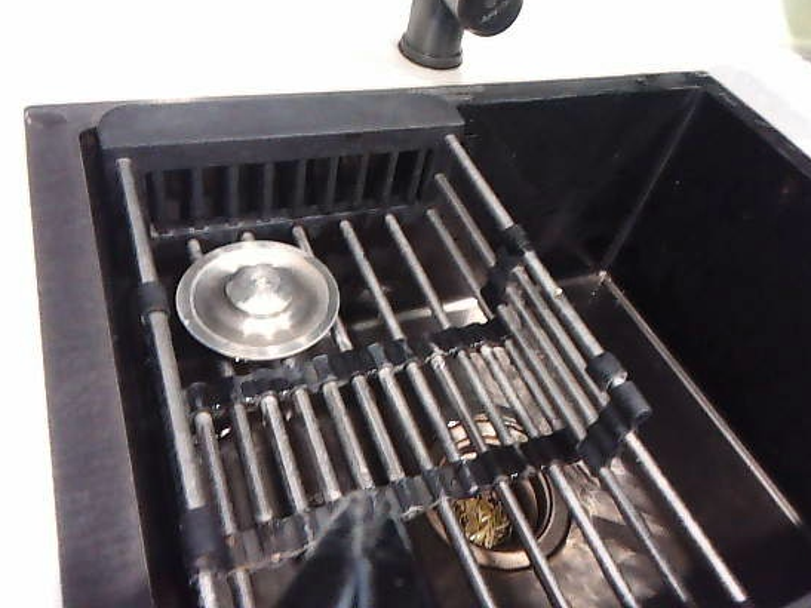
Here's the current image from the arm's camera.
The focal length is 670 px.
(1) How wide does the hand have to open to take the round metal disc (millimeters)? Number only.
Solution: 85
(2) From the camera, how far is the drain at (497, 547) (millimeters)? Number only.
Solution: 471
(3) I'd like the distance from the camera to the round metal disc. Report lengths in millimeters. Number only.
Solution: 361
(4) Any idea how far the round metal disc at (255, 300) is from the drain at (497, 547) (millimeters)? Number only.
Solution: 254
